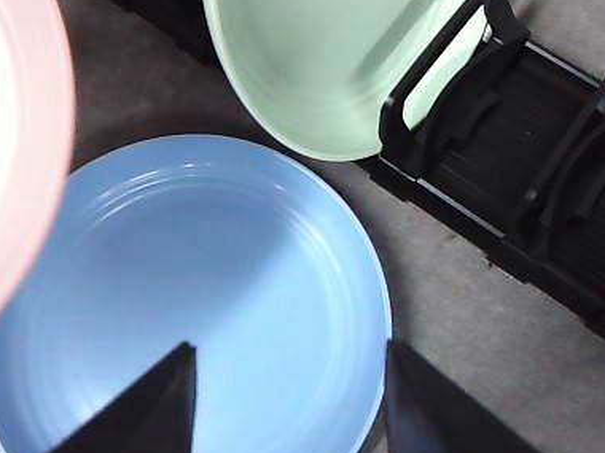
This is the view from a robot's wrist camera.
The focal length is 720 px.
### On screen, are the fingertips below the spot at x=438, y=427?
No.

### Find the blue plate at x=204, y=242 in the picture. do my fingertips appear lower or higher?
The fingertips are lower in the picture.

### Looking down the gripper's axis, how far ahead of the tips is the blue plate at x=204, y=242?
24.3 cm along the approach axis.

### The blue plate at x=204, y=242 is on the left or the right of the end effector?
That's left.

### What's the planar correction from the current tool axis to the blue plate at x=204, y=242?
It's 4.4 cm left and 9.1 cm down in the gripper's frame.

